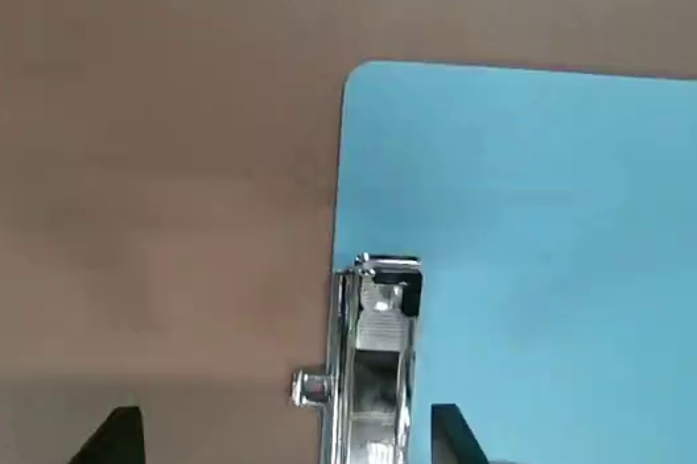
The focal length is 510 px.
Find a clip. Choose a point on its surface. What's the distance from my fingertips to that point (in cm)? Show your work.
Where the fingertips would meet: pixel (291, 410), depth ~ 15.6 cm
Clip: pixel (374, 388), depth ~ 17.0 cm
Forward = object depth - fingertip depth = 17.0 - 15.6 = 1.4 cm
Right of the fingertips ~ 2.7 cm
Down from the fingertips ~ -0.2 cm
Distance = sqrt(forward**2 + right**2 + down**2) = sqrt(1.4**2 + 2.7**2 + (-0.2)**2) = 3.0 cm
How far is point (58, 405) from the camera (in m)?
0.175
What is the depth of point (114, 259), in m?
0.168
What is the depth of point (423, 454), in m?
0.178
